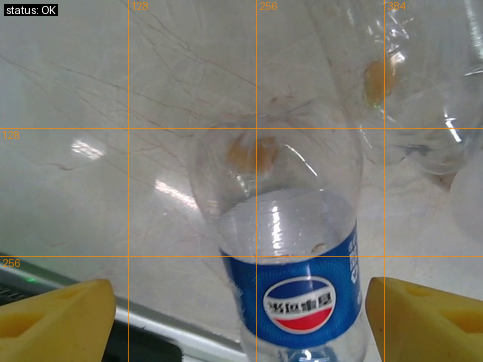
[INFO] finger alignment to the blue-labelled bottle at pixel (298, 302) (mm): 21 to the right, 11 down
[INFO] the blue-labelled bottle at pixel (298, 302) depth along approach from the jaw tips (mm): 7
